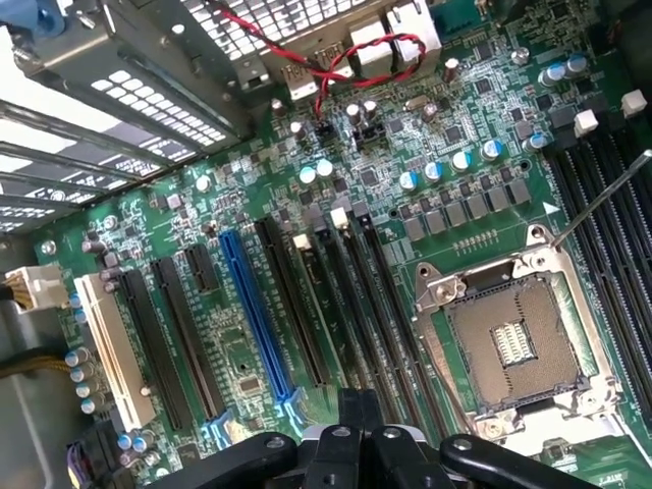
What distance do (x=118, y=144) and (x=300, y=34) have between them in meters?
0.090

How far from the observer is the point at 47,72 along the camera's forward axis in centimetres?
10.8

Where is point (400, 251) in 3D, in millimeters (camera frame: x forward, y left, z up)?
(203, -38, -1)

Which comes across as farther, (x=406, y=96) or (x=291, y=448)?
(x=406, y=96)

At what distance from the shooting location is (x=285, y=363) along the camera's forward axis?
0.213 m

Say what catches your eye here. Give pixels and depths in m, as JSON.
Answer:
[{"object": "silver CPU socket", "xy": [520, 341], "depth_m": 0.196}]

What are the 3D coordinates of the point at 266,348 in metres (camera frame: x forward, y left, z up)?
(0.205, 0.030, -0.051)

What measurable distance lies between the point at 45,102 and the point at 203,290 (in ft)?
0.363

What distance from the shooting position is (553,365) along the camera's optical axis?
0.193 metres

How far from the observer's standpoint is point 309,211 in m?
0.204

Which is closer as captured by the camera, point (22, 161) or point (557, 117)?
point (22, 161)

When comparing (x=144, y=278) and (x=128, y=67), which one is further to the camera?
(x=144, y=278)

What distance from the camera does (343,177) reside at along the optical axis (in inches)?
8.09

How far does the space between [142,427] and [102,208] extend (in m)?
0.126

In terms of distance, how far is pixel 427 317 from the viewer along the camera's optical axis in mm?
201

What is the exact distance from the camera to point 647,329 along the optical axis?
18.5 centimetres

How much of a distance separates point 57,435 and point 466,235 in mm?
238

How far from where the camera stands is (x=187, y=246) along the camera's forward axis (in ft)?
0.718
